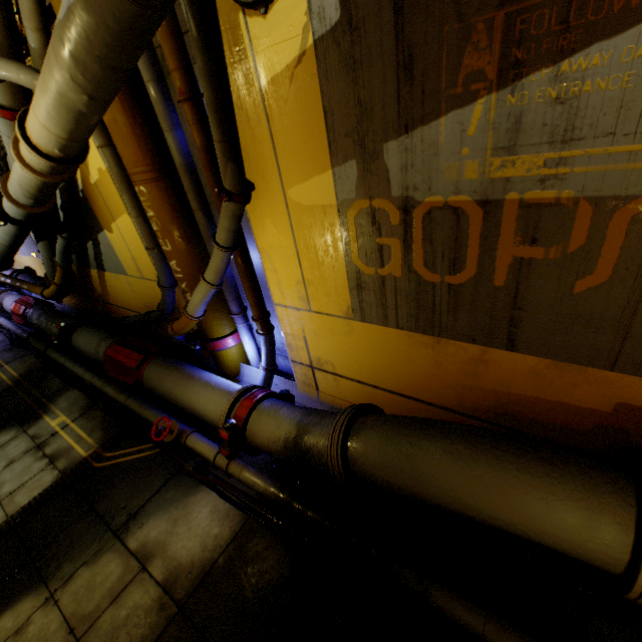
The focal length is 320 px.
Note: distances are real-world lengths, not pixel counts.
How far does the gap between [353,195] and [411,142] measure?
691 mm

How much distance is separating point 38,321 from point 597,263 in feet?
40.4

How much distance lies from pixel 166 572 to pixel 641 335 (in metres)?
5.23

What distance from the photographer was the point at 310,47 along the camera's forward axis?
2.59 m

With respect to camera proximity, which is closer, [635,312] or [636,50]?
[636,50]

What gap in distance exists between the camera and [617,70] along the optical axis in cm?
179

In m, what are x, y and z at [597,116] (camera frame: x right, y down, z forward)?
(1.66, -1.22, 1.92)

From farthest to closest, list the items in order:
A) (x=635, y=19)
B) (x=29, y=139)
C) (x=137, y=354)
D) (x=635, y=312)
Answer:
(x=137, y=354)
(x=29, y=139)
(x=635, y=312)
(x=635, y=19)

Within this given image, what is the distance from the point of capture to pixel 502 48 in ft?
6.54

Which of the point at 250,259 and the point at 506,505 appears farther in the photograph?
the point at 250,259

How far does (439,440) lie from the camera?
2.78 meters

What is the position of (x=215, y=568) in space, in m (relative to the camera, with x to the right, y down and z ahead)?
(-1.22, 2.84, 3.69)

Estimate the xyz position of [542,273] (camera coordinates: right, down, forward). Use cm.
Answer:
(174, -38, 253)

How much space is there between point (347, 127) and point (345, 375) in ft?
10.1

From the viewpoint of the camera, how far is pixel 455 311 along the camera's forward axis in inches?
123

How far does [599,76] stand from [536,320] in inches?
66.2

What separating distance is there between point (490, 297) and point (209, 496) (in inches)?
171

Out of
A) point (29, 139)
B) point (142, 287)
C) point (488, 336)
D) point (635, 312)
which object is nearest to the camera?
point (635, 312)

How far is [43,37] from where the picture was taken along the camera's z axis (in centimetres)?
390

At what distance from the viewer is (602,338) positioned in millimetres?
2537

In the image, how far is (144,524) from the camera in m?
4.27

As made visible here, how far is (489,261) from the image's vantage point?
2701 millimetres

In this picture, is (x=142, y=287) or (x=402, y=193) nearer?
(x=402, y=193)
